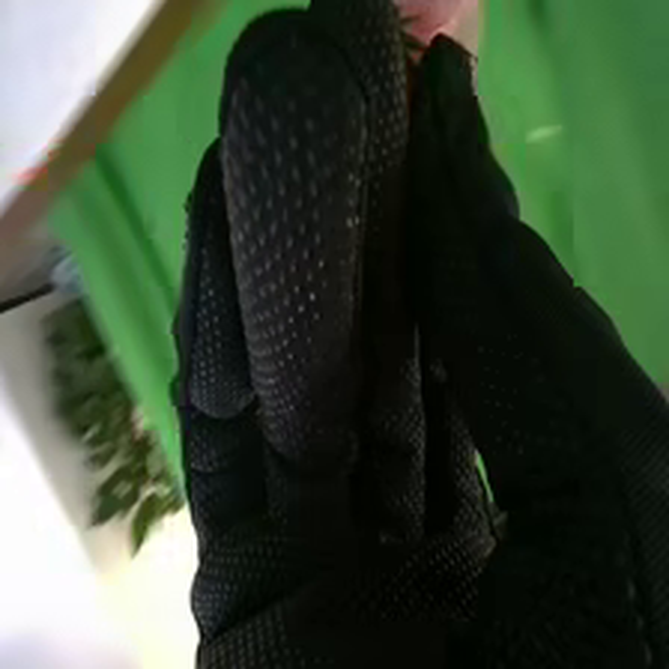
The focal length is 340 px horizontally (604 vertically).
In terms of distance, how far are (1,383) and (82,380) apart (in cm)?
41.9

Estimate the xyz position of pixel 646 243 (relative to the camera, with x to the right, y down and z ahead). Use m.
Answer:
(0.945, -0.153, 1.025)

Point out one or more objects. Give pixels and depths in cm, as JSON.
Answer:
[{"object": "leafy plant", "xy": [97, 419], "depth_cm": 253.5}]

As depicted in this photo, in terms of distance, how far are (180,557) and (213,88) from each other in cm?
271.6

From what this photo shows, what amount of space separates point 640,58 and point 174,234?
1.489 meters

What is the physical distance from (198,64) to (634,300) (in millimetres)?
1496

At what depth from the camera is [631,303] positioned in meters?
1.073

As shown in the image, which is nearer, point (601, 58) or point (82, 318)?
point (601, 58)

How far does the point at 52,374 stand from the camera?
8.043 ft

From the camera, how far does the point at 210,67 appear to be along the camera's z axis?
3.741ft

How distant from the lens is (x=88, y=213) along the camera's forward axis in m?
1.172

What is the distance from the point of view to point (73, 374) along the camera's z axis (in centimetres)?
247.0

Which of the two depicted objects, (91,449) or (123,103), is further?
(91,449)

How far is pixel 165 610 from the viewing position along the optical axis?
2.837 meters

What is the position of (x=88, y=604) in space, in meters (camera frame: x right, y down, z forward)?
(-1.812, 1.112, 2.425)

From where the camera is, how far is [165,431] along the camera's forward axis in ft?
4.266

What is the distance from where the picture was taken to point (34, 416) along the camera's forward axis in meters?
2.317
